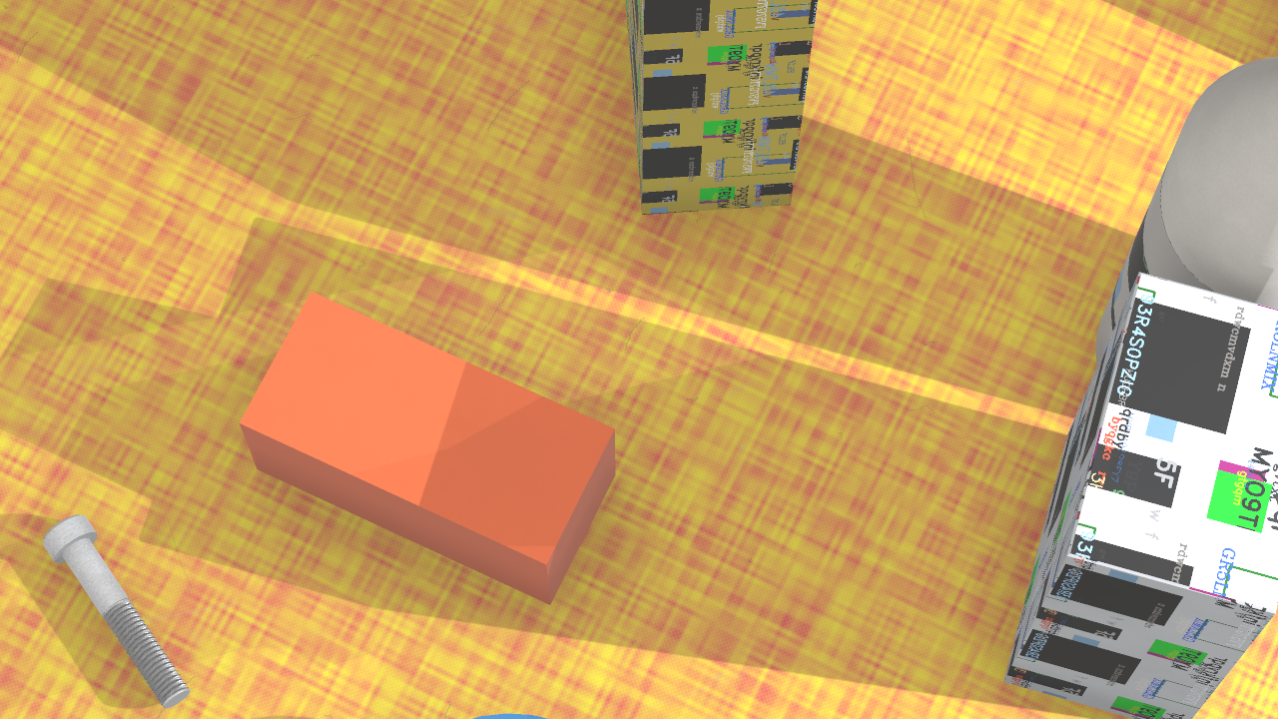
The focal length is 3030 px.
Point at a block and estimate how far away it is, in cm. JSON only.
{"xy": [430, 446], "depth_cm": 108.6}
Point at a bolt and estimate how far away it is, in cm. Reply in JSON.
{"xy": [115, 606], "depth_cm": 110.9}
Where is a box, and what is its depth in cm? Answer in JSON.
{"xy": [1160, 511], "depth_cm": 95.8}
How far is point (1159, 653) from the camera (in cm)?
102.4
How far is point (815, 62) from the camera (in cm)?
119.8
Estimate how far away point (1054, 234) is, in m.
1.174
